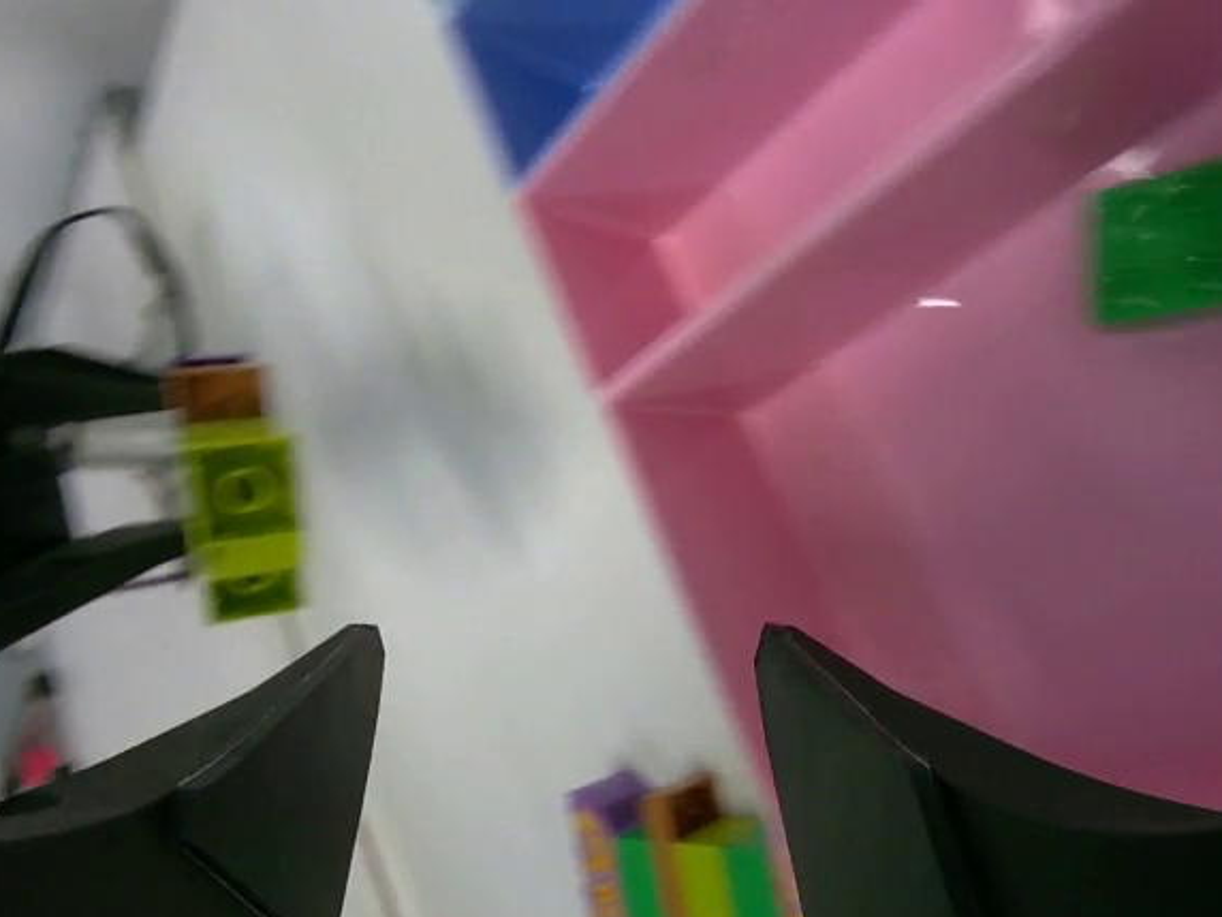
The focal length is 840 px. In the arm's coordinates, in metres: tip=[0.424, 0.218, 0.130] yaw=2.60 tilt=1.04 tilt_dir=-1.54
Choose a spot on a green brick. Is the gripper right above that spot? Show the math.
Green brick: at (1173, 257)
Spot straight below the gripper: (894, 577)
Offset right in the image ≈ 0.072 m
Offset up in the image ≈ 0.080 m
Image right, in the arm's axes = (cos(yaw), sin(yaw)) = (cos(2.60), sin(2.60)) = (-0.857, 0.516)
Image up, in the arm's axes = (-sin(yaw), cos(yaw)) = (-0.516, -0.857)
Move = offset right × image right + offset up × image up = 0.072 × (-0.857, 0.516) + 0.080 × (-0.516, -0.857) = (-0.103, -0.031) m
New position = tip + move = (0.424, 0.218) + (-0.103, -0.031) = (0.321, 0.187) m
Length of the move = √((-0.103)² + (-0.031)²) = 0.108 m
Lined up (within 0.02 m)? 0.108 ≥ 0.02, so no
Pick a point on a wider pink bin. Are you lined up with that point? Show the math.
Wider pink bin: at (812, 223)
Spot straight below the gripper: (894, 577)
Offset right in the image ≈ 0.009 m (measured parallel to the ground, though from here the point appears left of the landing spot)
Offset up in the image ≈ 0.088 m
Image right, in the arm's axes = (cos(yaw), sin(yaw)) = (cos(2.60), sin(2.60)) = (-0.857, 0.516)
Image up, in the arm's axes = (-sin(yaw), cos(yaw)) = (-0.516, -0.857)
Move = offset right × image right + offset up × image up = 0.009 × (-0.857, 0.516) + 0.088 × (-0.516, -0.857) = (-0.053, -0.071) m
New position = tip + move = (0.424, 0.218) + (-0.053, -0.071) = (0.371, 0.147) m
Length of the move = √((-0.053)² + (-0.071)²) = 0.089 m
Lined up (within 0.02 m)? 0.089 ≥ 0.02, so no
